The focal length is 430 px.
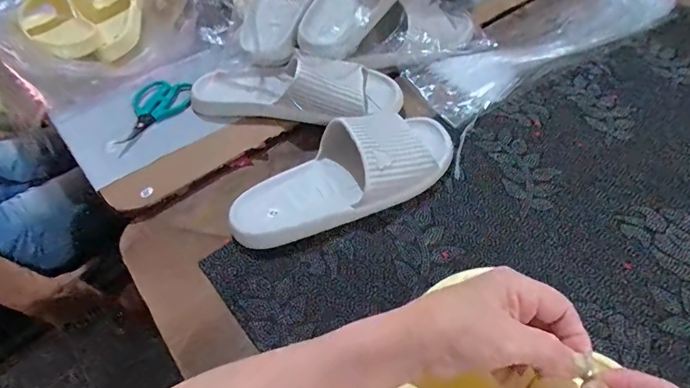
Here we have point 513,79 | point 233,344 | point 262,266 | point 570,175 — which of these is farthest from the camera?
point 513,79

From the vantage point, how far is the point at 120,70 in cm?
64.7

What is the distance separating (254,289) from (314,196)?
0.117 metres

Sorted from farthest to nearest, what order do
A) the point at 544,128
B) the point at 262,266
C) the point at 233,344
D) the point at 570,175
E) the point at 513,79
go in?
the point at 513,79 → the point at 544,128 → the point at 570,175 → the point at 262,266 → the point at 233,344

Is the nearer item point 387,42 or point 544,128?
point 544,128

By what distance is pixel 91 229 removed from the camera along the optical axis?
0.777m

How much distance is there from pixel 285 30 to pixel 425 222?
1.168 ft

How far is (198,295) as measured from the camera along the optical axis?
423mm

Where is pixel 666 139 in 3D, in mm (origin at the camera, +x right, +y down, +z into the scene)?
(393, -67, 522)

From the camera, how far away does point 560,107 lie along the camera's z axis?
57.7 centimetres

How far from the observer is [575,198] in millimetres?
474

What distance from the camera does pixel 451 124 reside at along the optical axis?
558mm

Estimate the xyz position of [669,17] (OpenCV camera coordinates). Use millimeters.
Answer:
(516, -281, 677)

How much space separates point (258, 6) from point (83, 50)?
0.965 ft

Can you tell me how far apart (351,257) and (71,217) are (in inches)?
22.99

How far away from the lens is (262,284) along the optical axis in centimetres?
42.1

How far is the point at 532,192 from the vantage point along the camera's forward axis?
19.14 inches

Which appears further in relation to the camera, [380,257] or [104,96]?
[104,96]

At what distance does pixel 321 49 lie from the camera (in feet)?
1.921

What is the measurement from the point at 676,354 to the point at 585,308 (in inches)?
2.88

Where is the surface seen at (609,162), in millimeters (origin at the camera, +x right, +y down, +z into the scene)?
(313, -37, 504)

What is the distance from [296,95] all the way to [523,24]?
0.412 m

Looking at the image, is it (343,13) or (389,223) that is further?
(343,13)
